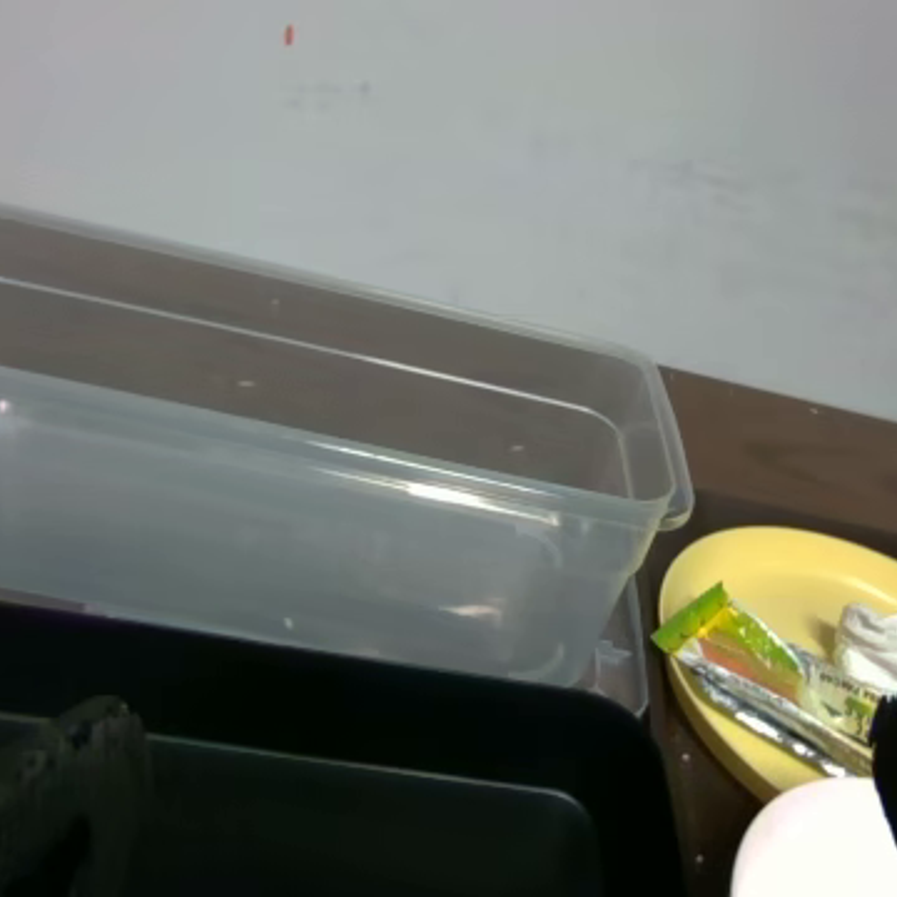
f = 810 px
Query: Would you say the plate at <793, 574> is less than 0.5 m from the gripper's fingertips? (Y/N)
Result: Y
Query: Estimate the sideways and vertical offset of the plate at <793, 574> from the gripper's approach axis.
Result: right 0.145 m, down 0.162 m
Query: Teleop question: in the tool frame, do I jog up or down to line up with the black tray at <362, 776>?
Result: down
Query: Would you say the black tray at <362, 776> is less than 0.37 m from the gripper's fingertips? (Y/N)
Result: Y
